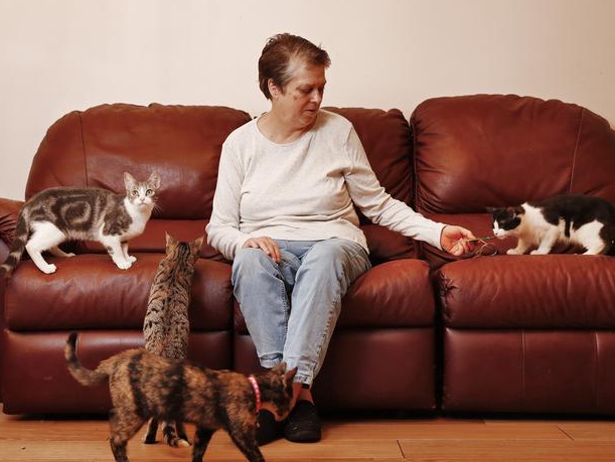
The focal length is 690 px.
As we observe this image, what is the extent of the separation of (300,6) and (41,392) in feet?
6.24

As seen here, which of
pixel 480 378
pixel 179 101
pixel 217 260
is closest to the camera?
pixel 480 378

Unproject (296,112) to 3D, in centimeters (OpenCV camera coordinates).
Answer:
(-4, -38, 218)

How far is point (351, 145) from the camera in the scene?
7.59 feet

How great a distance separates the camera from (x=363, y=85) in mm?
3040

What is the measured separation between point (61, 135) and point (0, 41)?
62 cm

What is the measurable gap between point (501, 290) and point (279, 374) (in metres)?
0.77

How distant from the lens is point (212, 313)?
204 centimetres

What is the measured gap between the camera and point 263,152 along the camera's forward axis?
7.44ft

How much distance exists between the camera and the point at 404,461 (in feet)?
5.59

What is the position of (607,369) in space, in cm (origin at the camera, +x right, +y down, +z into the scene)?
(88, 41, 201)

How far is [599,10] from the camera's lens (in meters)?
3.02

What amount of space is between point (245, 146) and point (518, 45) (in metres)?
1.46

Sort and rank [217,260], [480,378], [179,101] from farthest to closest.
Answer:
[179,101] > [217,260] > [480,378]

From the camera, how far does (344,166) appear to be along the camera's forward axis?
2261mm

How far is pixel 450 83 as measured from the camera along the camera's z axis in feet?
9.99

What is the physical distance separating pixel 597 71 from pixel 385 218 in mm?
1399

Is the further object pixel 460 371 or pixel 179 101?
pixel 179 101

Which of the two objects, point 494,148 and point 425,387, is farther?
point 494,148

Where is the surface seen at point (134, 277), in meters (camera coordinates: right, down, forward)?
(-0.51, 0.14, 2.01)

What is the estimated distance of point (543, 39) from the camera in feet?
9.93

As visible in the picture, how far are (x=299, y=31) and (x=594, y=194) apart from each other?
1.40 meters

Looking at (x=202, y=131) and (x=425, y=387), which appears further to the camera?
(x=202, y=131)
